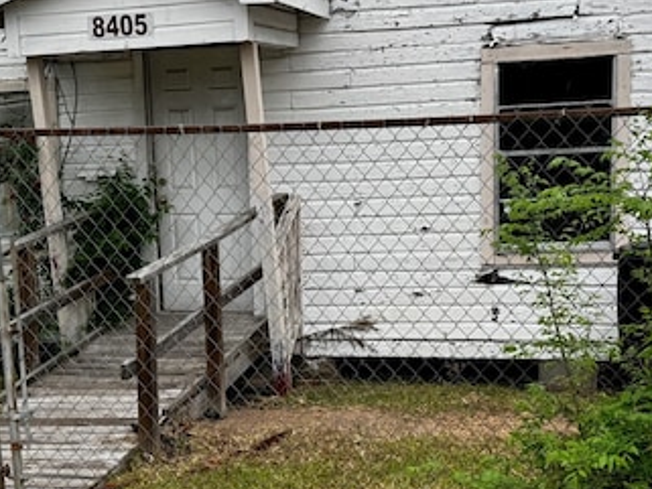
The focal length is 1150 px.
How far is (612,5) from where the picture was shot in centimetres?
826

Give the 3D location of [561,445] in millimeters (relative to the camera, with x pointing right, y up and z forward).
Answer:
(834, -714, 4108)

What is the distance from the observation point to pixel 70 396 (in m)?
7.18

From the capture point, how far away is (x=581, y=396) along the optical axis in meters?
4.44

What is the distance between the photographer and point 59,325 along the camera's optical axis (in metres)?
8.48

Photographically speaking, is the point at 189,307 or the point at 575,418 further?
the point at 189,307

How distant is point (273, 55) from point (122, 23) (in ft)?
4.53

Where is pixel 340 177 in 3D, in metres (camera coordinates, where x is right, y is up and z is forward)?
(0.10, 0.50, 8.78)

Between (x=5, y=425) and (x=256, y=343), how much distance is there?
2.18 m

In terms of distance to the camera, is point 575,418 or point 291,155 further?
point 291,155

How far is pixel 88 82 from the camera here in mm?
9153

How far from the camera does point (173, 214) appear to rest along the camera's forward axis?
9.20m

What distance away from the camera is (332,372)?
8.88 metres

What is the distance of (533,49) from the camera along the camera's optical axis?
8.40m

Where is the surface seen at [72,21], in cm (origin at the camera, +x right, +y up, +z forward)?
(-174, 153, 792)

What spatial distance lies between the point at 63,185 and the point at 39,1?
64.9 inches

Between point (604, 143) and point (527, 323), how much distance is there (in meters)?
1.43

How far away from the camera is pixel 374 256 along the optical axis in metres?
8.72

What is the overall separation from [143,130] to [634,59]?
441cm

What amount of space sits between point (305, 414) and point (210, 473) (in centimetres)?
165
